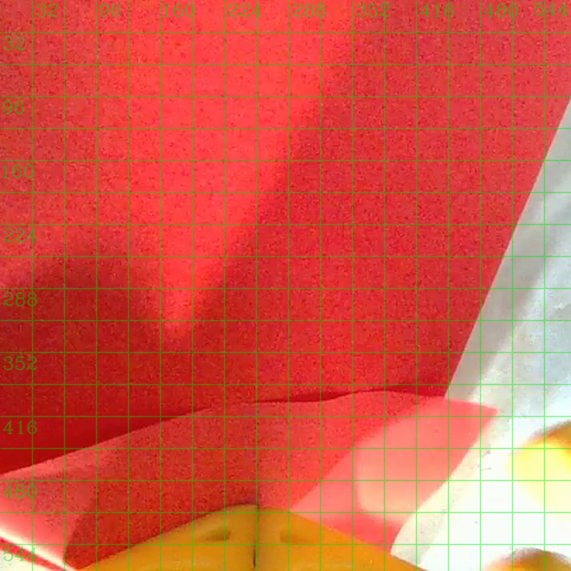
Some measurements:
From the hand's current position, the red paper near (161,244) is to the left.
